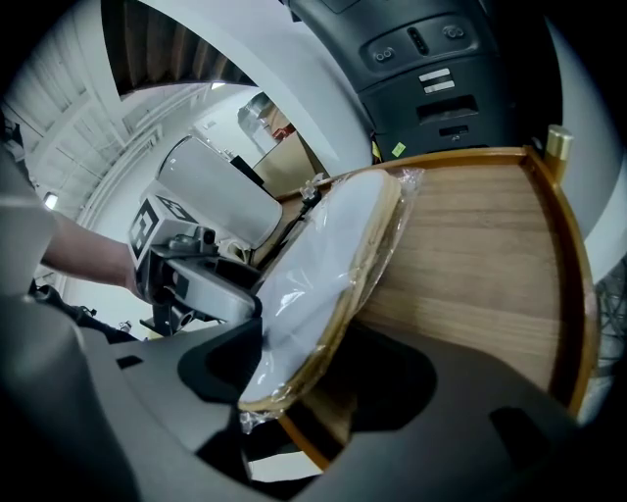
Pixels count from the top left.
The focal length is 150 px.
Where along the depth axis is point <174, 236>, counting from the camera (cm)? The camera is 13.6 centimetres from point <174, 236>.
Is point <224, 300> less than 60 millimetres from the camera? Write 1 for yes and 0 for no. 0
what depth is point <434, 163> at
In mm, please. I'd say 118 millimetres.
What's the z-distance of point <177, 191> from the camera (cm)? Estimated at 20.9 centimetres.
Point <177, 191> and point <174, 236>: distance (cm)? Looks like 14.5 centimetres.
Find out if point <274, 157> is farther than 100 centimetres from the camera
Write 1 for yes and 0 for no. 0
